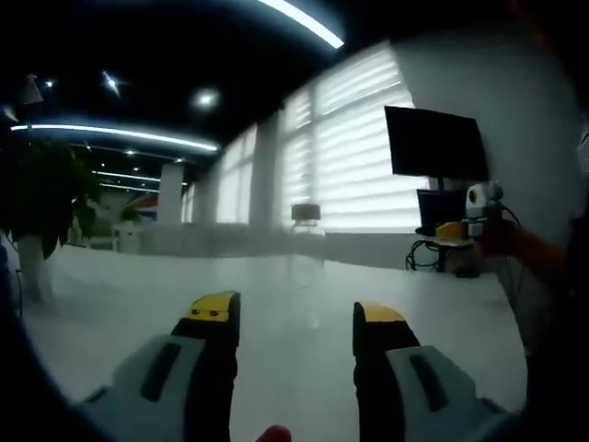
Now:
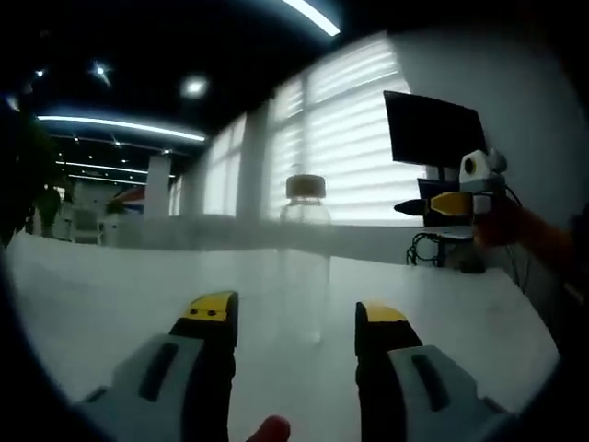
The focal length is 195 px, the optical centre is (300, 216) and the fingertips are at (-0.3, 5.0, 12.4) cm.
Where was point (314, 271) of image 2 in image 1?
[314, 275]
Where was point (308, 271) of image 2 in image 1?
[314, 275]
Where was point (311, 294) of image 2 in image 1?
[313, 297]
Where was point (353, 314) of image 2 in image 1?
[351, 314]
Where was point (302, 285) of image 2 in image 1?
[307, 287]
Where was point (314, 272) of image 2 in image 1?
[317, 276]
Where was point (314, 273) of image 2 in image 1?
[317, 278]
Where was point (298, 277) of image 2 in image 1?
[304, 281]
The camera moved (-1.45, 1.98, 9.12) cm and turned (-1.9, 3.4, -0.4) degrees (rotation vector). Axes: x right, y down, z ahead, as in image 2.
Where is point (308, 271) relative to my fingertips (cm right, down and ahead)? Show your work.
Same point in image 1: (314, 275)
Lens distortion: small
Without the rotation = (314, 275) rotated by (1.9, -3.4, 0.4) degrees = (302, 268)
Shift in x = 302 - 308 = -6 px, too small to triangulate
Estimated depth ≈ 20.7 cm
Right of the camera = (x - centre x) * depth / focal length = (308 - 300) * 20.7 / 195 = 0.8 cm
Down from the camera = (y - centre y) * depth / focal length = (271 - 216) * 20.7 / 195 = 5.8 cm
From the fingertips = (right, down, depth) - fingertips = (0.8, 5.8, 20.7) - (-0.3, 5.0, 12.4) = (1.1, 0.8, 8.3) cm
Between the fingers? no
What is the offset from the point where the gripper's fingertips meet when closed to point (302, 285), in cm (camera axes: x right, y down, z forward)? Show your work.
Same point in image 1: (307, 287)
Lens distortion: small
Without the rotation = (307, 287) rotated by (1.9, -3.4, 0.4) degrees = (295, 280)
Shift in x = 295 - 302 = -7 px, too small to triangulate
Estimated depth ≈ 20.7 cm
Right of the camera ≈ 0.2 cm
Down from the camera ≈ 7.7 cm
From the fingertips = (right, down, depth) - fingertips = (0.2, 7.7, 20.7) - (-0.3, 5.0, 12.4) = (0.5, 2.7, 8.3) cm
Between the fingers? no
